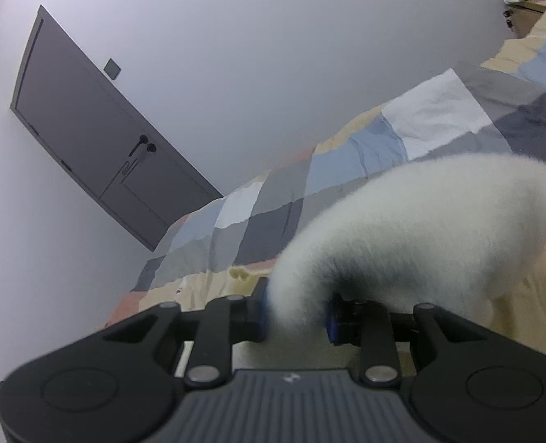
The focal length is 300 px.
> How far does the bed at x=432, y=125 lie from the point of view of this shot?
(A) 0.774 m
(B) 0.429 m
B
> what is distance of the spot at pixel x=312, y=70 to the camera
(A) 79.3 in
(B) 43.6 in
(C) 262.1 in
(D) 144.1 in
B
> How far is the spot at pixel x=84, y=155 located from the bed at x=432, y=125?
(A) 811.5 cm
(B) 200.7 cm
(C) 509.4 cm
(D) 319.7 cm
B
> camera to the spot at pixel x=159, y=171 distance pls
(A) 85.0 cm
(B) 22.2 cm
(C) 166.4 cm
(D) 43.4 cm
C
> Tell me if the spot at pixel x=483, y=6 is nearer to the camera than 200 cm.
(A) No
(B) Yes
B
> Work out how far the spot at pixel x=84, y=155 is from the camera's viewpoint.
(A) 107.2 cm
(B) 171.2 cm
B
